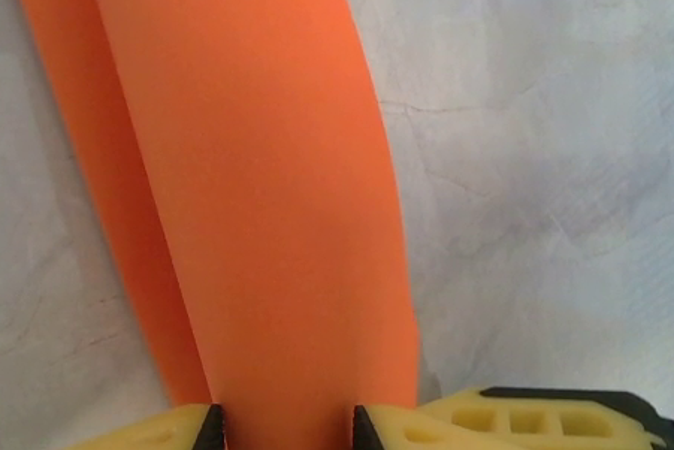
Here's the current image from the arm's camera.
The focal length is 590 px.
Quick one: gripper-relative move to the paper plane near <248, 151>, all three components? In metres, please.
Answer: 0.005 m to the left, 0.045 m up, 0.008 m forward
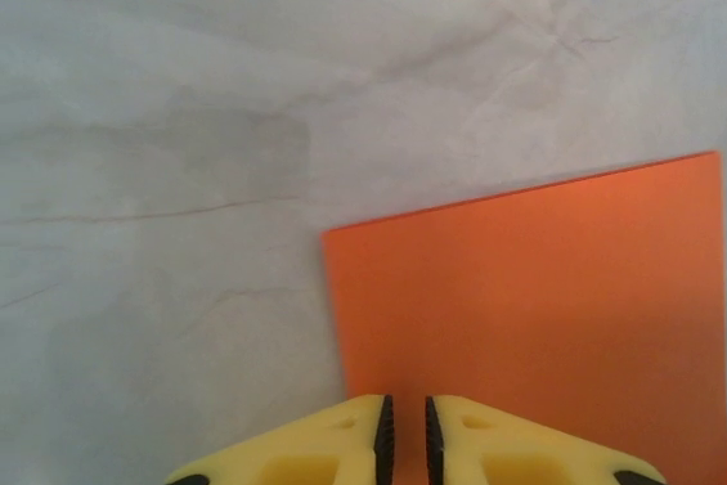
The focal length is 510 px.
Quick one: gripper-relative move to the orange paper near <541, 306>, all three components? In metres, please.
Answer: 0.027 m to the right, 0.013 m up, 0.018 m forward
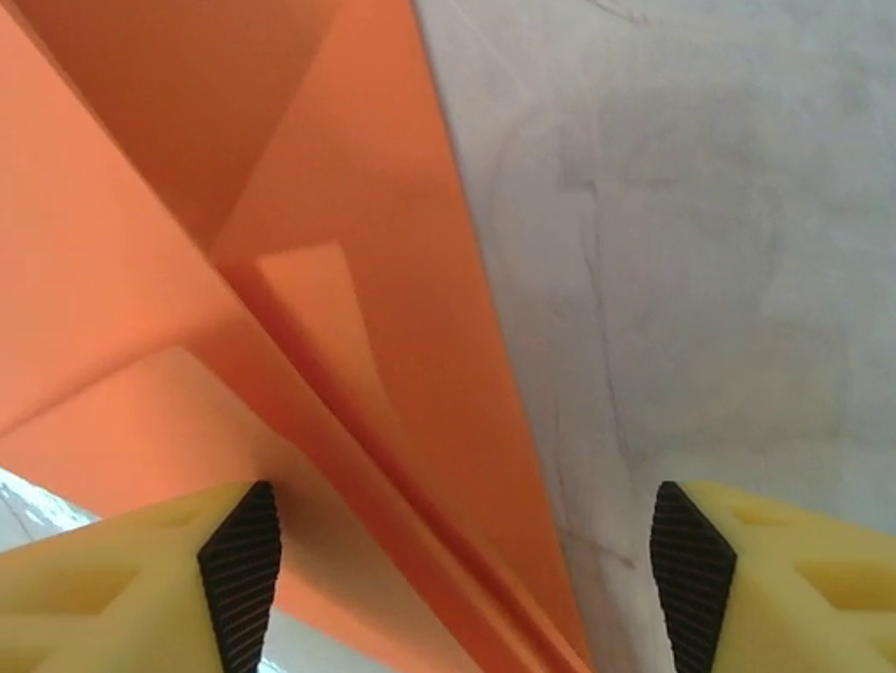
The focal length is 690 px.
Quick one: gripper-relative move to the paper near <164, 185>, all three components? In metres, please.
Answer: 0.050 m to the left, 0.032 m up, 0.041 m forward
